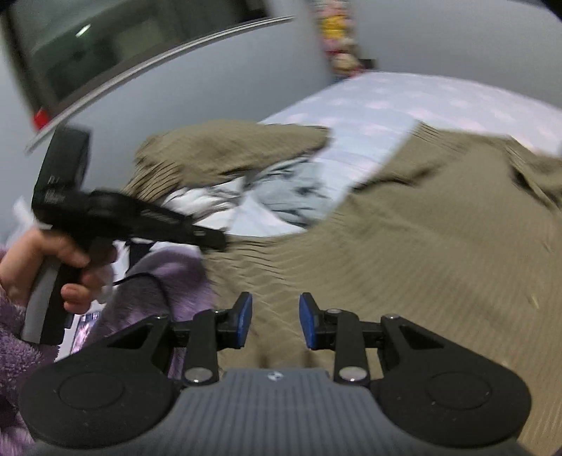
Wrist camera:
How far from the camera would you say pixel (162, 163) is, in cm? The depth is 46.1 centimeters.
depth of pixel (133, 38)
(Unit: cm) Maybe 91.7 centimeters.
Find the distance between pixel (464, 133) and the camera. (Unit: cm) 42.5 centimeters from the camera.
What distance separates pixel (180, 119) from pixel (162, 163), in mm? The distance is about 915 millimeters.
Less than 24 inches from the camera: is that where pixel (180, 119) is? No.
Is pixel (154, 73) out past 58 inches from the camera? No.
